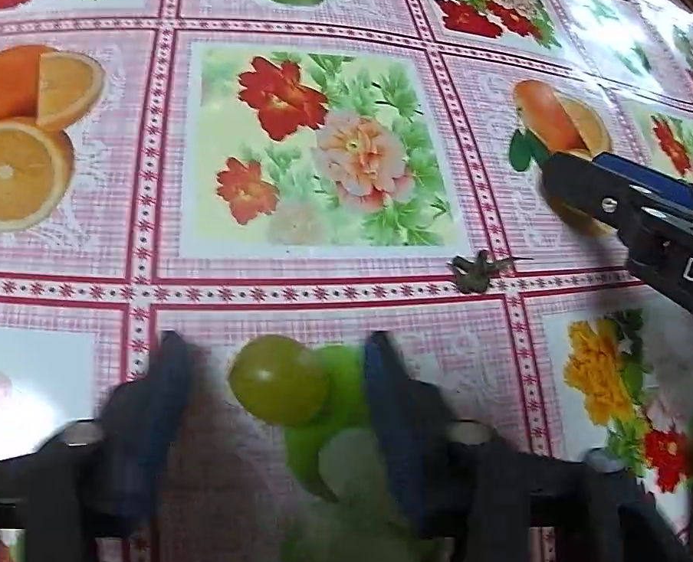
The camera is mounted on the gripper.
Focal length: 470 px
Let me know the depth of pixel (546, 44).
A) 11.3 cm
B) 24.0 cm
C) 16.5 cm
B
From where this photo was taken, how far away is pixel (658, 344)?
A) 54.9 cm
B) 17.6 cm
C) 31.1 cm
B
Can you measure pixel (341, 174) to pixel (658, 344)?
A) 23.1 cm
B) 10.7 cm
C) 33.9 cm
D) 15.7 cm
D
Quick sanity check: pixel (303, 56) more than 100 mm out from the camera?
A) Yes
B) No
A
